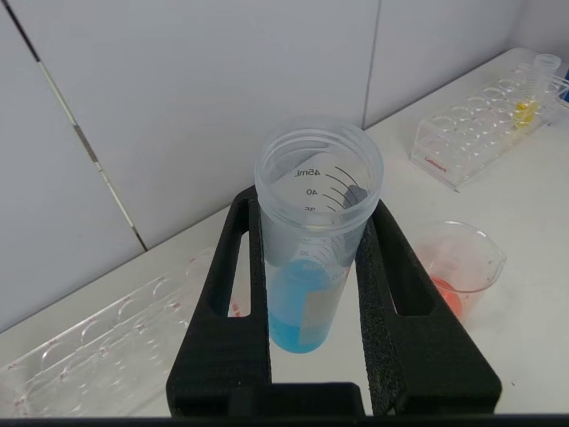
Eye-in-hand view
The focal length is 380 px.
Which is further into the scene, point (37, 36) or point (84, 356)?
point (84, 356)
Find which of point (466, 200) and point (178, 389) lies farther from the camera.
point (466, 200)
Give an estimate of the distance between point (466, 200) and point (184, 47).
42.0 centimeters
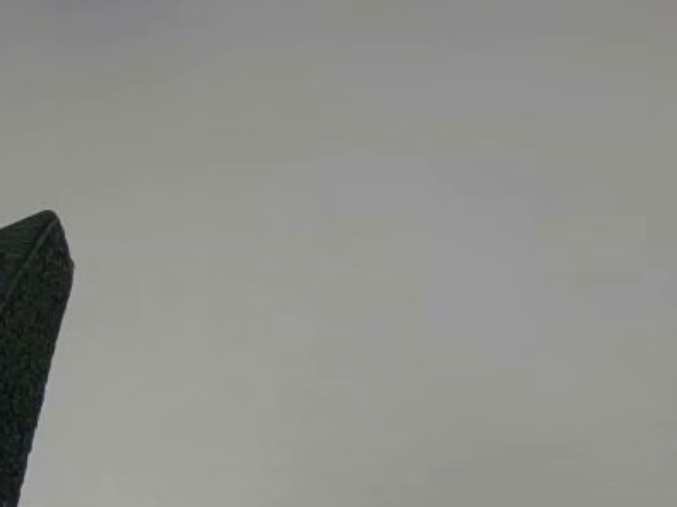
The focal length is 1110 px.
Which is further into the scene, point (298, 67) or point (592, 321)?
point (298, 67)
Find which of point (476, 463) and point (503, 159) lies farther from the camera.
point (503, 159)
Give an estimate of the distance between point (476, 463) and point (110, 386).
9.8 centimeters
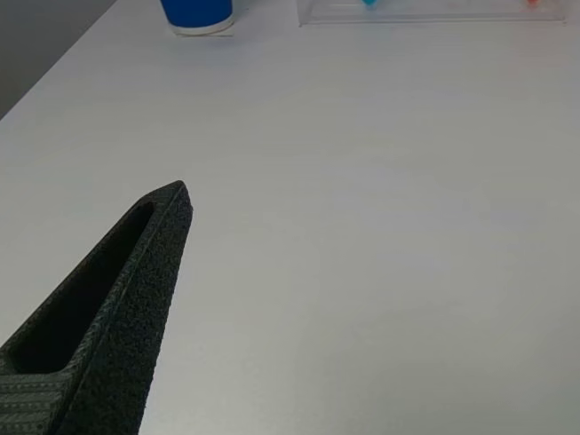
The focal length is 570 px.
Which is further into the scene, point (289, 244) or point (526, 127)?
point (526, 127)
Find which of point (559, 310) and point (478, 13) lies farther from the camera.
point (478, 13)
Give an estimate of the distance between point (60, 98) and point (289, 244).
25.4 centimeters
